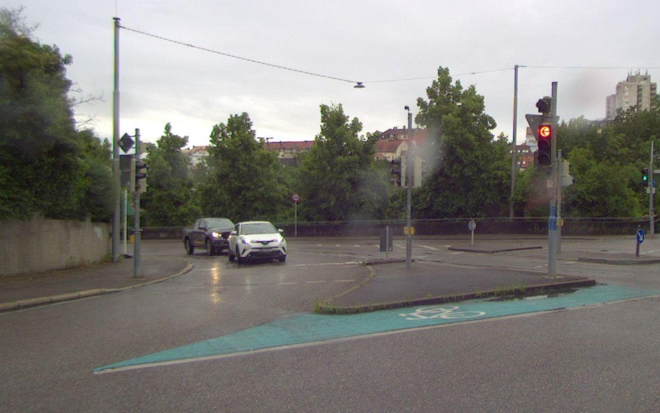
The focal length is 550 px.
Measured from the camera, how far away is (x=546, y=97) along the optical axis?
10963 millimetres

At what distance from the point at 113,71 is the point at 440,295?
56.3ft

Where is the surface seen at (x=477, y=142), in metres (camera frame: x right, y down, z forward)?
(9.20, -3.83, 33.57)

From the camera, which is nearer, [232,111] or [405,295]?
[405,295]

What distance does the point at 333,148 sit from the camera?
1612 inches

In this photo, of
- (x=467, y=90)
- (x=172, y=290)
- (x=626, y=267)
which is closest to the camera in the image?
(x=172, y=290)

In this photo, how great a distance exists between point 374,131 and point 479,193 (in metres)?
10.3

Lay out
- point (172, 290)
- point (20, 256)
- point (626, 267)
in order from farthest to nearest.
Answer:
1. point (20, 256)
2. point (626, 267)
3. point (172, 290)

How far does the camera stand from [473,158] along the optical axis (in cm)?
3258

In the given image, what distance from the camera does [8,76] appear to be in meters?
13.6

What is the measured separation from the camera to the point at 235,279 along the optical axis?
44.8ft

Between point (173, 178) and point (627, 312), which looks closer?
point (627, 312)

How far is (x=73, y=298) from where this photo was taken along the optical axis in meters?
11.0

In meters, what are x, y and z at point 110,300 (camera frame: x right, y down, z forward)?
(-3.92, 1.63, 10.32)

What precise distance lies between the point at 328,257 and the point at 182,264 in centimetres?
490

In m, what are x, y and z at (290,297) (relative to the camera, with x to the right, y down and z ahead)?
(-0.71, 1.60, 10.18)

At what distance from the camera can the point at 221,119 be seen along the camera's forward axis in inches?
1818

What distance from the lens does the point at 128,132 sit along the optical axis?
15.8 m

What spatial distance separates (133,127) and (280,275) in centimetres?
568

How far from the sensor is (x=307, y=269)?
611 inches

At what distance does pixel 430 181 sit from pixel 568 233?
11.1 m

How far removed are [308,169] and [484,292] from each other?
101ft

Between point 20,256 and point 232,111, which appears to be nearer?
point 20,256
